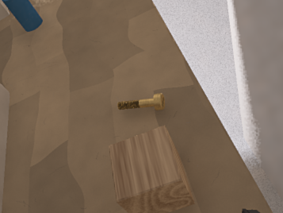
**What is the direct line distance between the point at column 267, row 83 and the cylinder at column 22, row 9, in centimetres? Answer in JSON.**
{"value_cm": 50.0}

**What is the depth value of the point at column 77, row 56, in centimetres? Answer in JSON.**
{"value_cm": 36.5}

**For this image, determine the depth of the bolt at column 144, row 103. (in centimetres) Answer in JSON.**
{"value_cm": 26.5}

